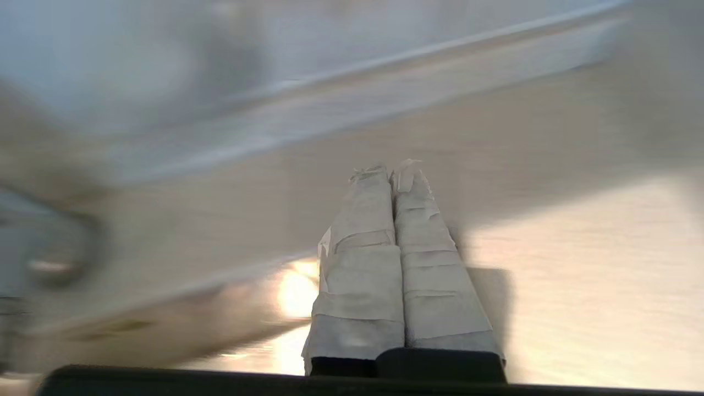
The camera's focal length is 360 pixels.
In this picture, how far from the camera is pixel x=153, y=143?
Answer: The camera is 10.3 inches from pixel x=153, y=143.
Please determine how far apart pixel x=153, y=143 and pixel x=599, y=139 are.
Answer: Looks like 13.5 inches.
Compared with pixel x=569, y=259, is pixel x=599, y=139 farther from the camera?
Answer: yes
Pixel x=641, y=236 closer than pixel x=685, y=243?
Answer: yes
How far apart, point to point, are pixel x=569, y=259 and pixel x=195, y=148?
Answer: Estimated: 10.5 inches.
Please tell me the depth of pixel x=663, y=85 as seen from the camera.
Answer: 9.4 inches.
Give me the range from the camera to pixel x=195, y=148.
Answer: That's 10.1 inches.
